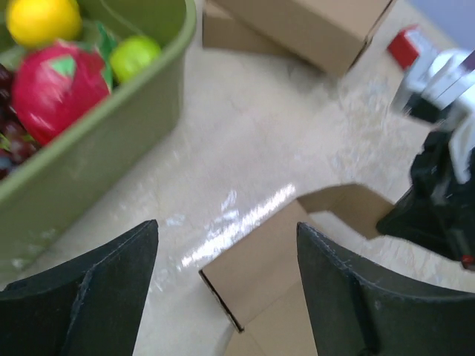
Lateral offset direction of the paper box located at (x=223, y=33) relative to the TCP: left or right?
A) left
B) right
A)
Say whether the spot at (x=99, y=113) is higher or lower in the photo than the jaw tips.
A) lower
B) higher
B)
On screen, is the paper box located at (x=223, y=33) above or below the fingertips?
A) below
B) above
B)
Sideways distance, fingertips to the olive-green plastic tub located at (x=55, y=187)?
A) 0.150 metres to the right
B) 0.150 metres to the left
B)
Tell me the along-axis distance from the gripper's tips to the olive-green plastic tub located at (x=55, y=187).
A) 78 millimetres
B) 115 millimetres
A)
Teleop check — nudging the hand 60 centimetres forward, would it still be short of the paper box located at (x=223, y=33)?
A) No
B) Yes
A)
